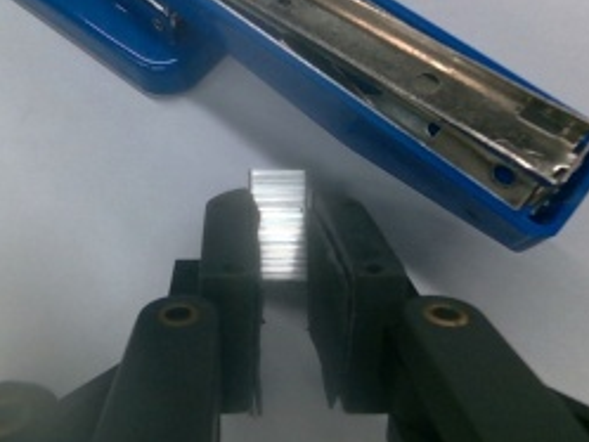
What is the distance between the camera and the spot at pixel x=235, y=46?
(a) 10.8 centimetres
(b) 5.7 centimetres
a
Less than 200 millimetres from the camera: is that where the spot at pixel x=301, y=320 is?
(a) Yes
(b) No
a
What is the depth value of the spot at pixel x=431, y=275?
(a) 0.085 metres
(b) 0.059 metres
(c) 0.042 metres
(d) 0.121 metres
d
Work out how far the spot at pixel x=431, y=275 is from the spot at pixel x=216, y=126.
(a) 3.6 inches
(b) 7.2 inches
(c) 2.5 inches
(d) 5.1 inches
c
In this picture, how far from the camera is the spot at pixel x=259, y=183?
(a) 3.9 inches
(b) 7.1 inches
a
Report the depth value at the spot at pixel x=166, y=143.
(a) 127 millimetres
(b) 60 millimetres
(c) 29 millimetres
a
